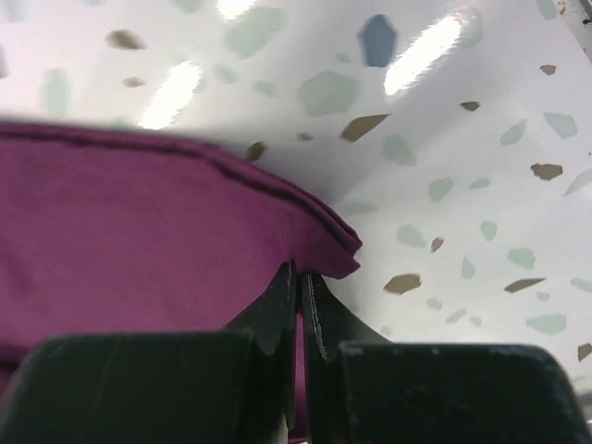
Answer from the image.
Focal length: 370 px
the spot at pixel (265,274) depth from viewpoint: 17.4 centimetres
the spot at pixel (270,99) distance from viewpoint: 13.4 centimetres
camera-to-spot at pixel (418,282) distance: 18.8 centimetres
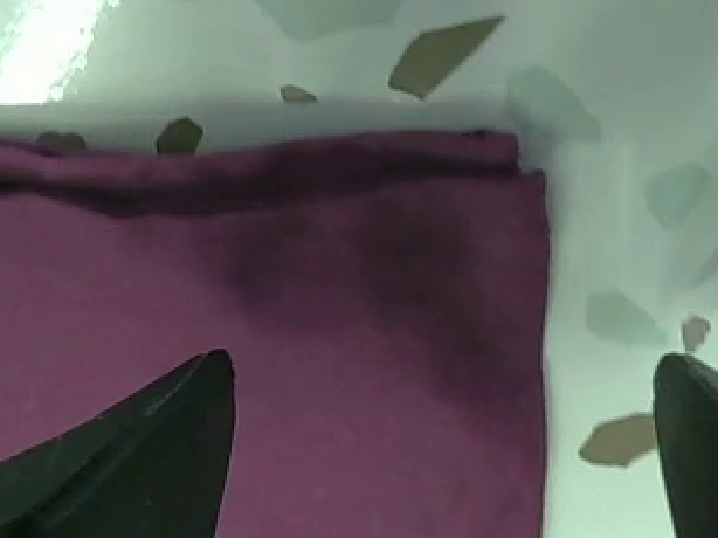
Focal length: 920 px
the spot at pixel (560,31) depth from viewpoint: 12.7 centimetres
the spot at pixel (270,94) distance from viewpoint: 13.8 centimetres
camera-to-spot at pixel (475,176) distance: 13.9 centimetres
